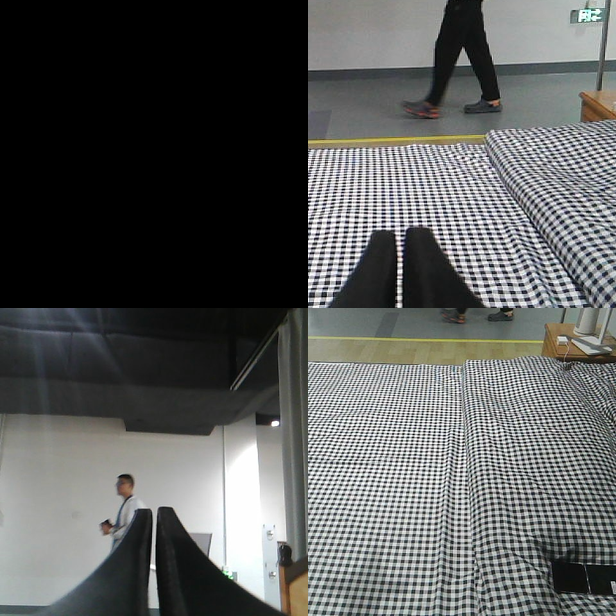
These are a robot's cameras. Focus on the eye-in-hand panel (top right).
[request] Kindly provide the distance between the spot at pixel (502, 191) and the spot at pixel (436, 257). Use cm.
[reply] 115.8
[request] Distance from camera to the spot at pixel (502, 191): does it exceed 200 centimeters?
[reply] no
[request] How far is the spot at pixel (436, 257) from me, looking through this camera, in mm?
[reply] 103
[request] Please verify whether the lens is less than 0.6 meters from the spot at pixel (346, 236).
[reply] no
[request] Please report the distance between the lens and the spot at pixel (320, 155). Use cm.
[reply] 146.8
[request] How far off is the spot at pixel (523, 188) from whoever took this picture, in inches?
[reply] 46.6
